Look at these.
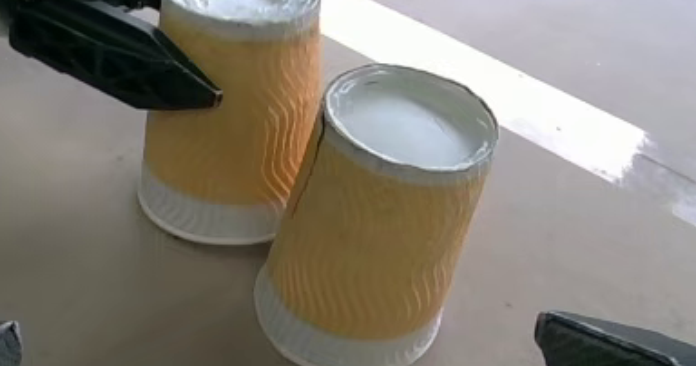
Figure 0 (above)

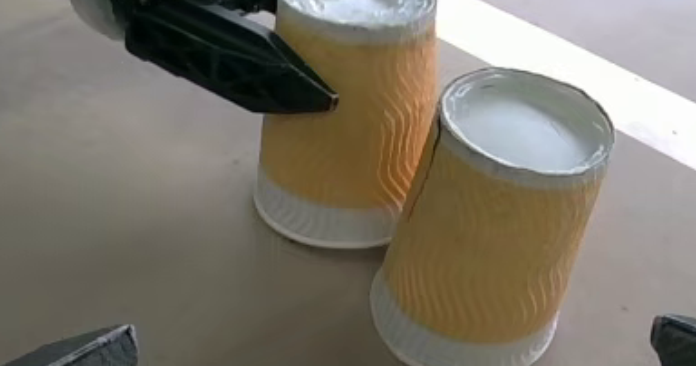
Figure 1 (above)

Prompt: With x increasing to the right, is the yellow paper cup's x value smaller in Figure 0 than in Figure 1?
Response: Yes

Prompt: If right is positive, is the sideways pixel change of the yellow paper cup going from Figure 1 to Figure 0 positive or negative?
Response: Negative

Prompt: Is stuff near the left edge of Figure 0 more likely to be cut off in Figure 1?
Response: No

